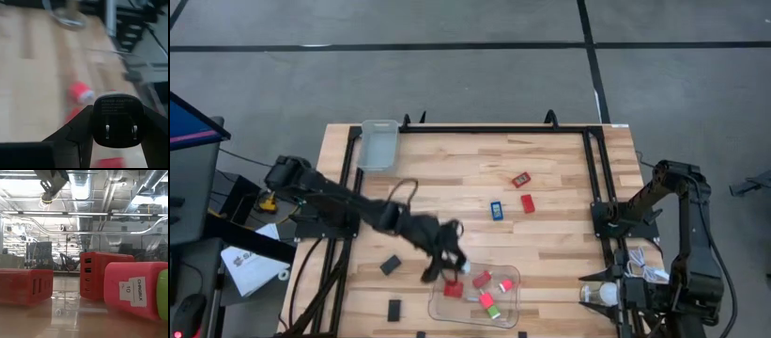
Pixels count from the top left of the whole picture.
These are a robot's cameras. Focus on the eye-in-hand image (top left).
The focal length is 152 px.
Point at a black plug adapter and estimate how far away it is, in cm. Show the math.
Location: (116, 118)
Edge pixels: (119, 94), (119, 148)
Span in pixels = 148 - 94 = 54 px
True span ≈ 2.9 cm
Distance from the camera = focal length * true span / span in pixels = 152 * 2.9 / 54 = 8.2 cm
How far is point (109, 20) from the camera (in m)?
0.500
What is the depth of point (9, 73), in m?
0.311
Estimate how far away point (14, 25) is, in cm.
39.9
